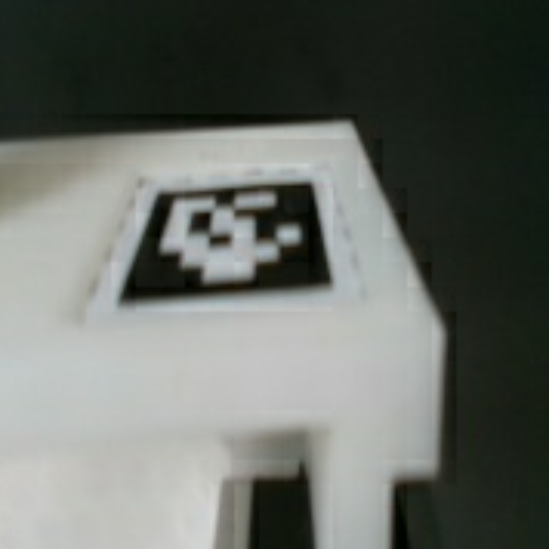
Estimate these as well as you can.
Prompt: distance camera the surface at [501, 263]
In mm, please. Digits only.
Response: 146

Prompt: distance camera the surface at [387, 118]
In mm, please. Digits only.
Response: 135

Prompt: distance camera the surface at [528, 208]
In mm, please. Digits only.
Response: 142

Prompt: distance camera the surface at [522, 106]
In mm, please. Digits only.
Response: 135

Prompt: distance camera the surface at [476, 32]
In mm, please. Digits only.
Response: 131

Prompt: distance camera the surface at [177, 78]
In mm, please. Digits only.
Response: 131

